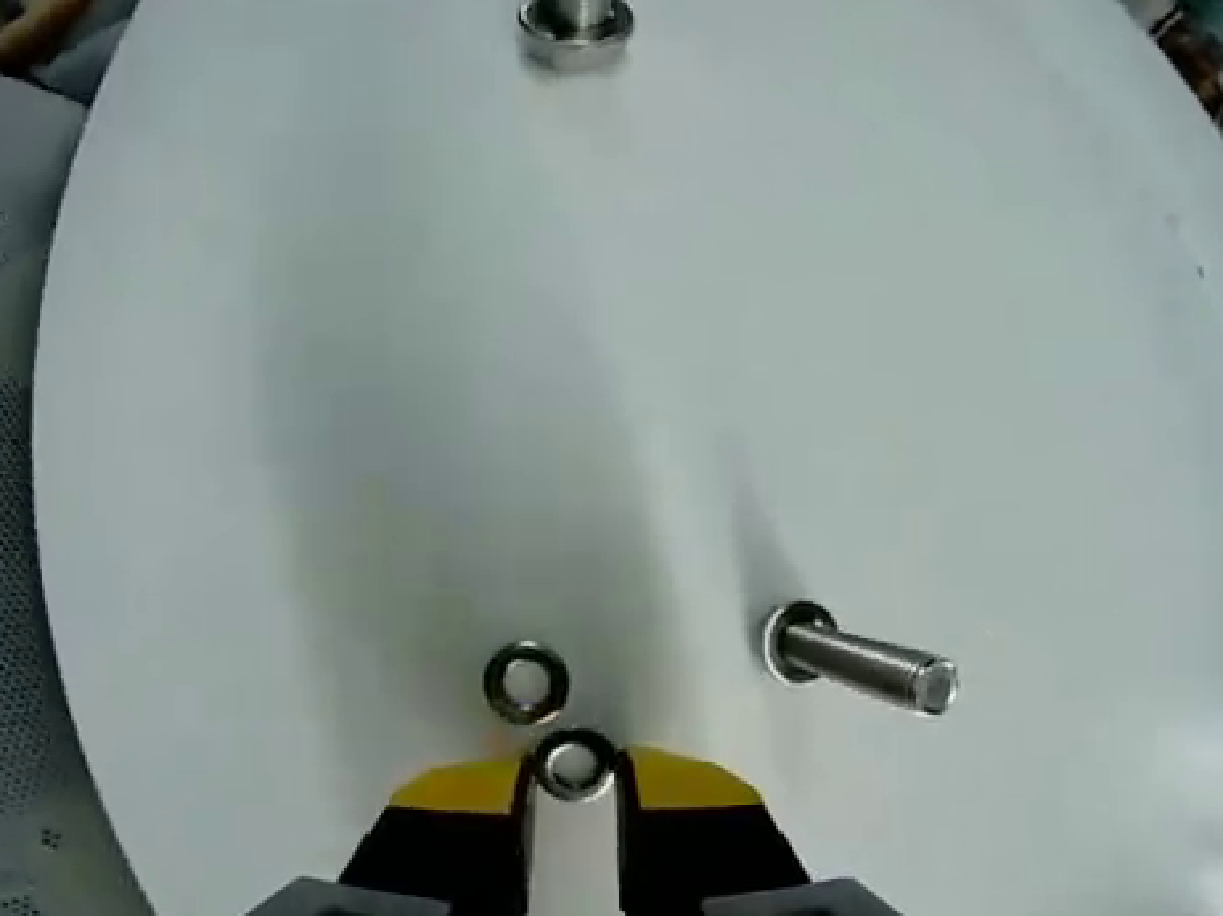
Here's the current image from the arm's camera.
Q: Tell me the width of the small metal washer located at (525, 713) in the real world.
A: Approximately 2.0 centimeters
Q: Estimate the camera's range to the small metal washer located at (525, 713).
A: Approximately 12.1 centimeters
